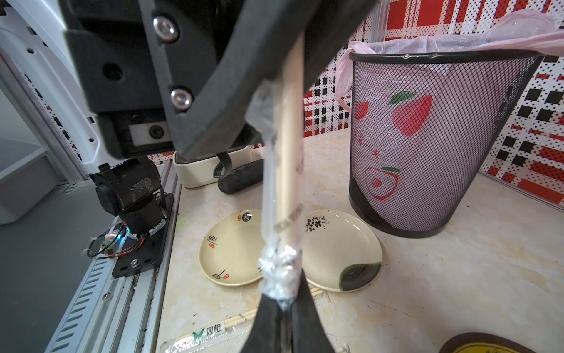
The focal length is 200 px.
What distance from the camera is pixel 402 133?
26.9 centimetres

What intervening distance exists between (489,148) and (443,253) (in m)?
0.16

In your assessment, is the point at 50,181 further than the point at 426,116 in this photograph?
Yes

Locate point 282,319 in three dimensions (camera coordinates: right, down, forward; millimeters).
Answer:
(-1, 49, 71)

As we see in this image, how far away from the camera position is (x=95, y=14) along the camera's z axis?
0.239 ft

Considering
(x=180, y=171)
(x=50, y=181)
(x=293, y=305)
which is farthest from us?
(x=50, y=181)

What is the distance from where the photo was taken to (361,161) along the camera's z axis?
0.35 metres

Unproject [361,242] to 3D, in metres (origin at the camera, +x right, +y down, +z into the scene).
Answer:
(0.133, 0.111, 0.341)

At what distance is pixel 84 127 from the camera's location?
277 mm

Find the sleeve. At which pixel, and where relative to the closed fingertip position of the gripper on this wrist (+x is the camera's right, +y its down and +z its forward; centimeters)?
(278,274), offset (-0.2, -1.8, -2.6)

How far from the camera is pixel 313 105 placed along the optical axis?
75.4 cm

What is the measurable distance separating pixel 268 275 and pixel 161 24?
89 millimetres

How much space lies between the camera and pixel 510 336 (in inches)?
9.08

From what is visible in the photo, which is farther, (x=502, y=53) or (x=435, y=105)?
(x=435, y=105)

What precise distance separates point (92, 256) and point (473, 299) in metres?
0.61

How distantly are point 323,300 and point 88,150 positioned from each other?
0.39 m

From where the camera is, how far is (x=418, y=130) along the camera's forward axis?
25.7cm

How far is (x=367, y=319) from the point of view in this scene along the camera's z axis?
0.25 meters
